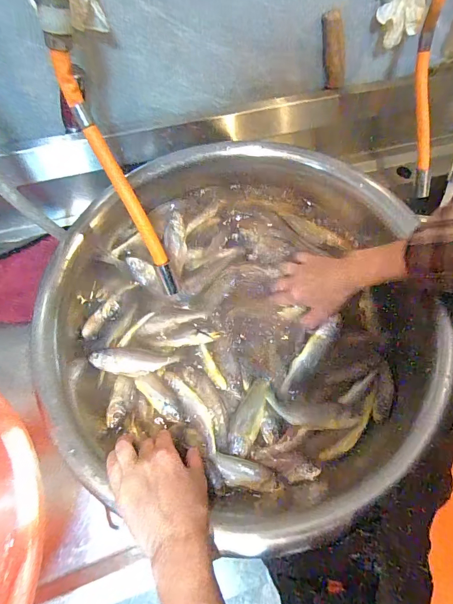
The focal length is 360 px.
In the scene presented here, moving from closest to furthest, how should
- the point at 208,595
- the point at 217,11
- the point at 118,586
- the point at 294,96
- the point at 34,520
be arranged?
the point at 208,595, the point at 34,520, the point at 118,586, the point at 217,11, the point at 294,96

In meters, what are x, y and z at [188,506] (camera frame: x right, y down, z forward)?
(-0.036, 0.195, 0.336)

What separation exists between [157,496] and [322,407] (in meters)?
0.240

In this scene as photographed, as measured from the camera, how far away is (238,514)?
0.378m

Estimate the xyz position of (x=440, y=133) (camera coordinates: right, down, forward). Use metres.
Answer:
(0.466, -0.366, 0.776)

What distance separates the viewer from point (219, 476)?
433 millimetres

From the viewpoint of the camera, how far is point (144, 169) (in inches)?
21.00

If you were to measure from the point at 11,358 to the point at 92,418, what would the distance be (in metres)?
0.231

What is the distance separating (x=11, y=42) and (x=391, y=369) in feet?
2.056

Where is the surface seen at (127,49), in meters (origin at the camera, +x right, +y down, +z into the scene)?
(-0.134, -0.342, 0.487)

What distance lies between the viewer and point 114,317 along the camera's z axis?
0.515 m

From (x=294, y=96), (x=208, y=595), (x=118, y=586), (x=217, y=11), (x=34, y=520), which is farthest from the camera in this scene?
(x=294, y=96)

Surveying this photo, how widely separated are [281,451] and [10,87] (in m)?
0.595

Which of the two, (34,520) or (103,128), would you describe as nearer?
(34,520)

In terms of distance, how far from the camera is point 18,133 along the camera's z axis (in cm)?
51.9

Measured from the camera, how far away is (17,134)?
1.704 feet

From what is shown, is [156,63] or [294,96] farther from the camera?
[294,96]

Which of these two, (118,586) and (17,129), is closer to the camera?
(118,586)

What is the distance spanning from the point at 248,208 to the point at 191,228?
9.6 cm

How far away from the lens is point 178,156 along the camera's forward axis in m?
0.538

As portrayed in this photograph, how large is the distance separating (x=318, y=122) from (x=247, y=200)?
0.220 meters

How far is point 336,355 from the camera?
492 mm

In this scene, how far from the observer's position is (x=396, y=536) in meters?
0.326
